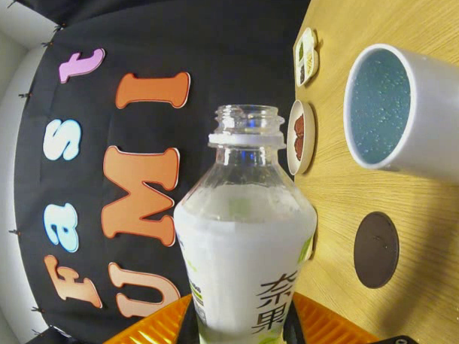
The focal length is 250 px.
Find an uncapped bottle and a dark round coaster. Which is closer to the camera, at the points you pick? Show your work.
Uncapped bottle: pixel (244, 242), depth ≈ 8.3 cm
Dark round coaster: pixel (376, 249), depth ≈ 24.6 cm
Depths: 8.3 < 24.6
Closer to the camera: uncapped bottle
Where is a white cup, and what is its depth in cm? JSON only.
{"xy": [430, 117], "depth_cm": 7.3}
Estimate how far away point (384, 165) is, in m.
0.099
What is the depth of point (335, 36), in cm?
39.5
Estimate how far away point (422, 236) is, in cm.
17.1
